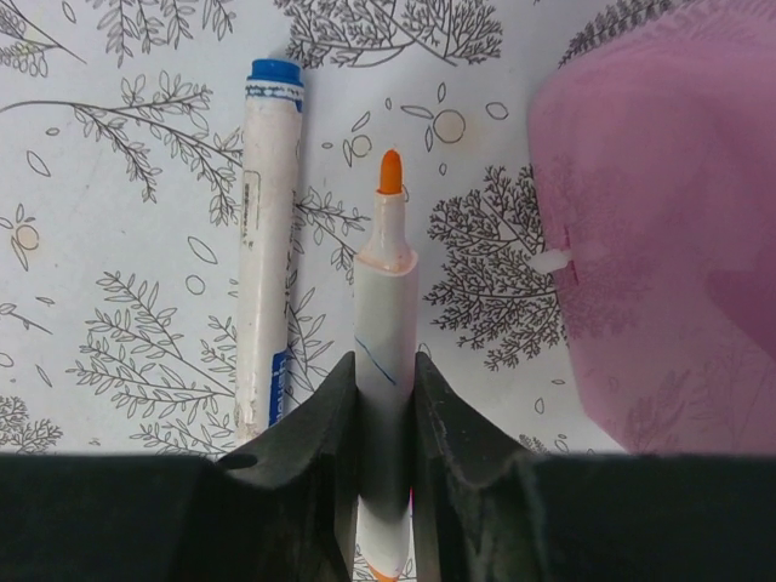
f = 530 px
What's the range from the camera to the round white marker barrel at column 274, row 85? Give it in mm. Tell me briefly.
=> Approximately 135 millimetres.
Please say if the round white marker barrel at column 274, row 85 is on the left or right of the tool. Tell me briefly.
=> Confirmed: left.
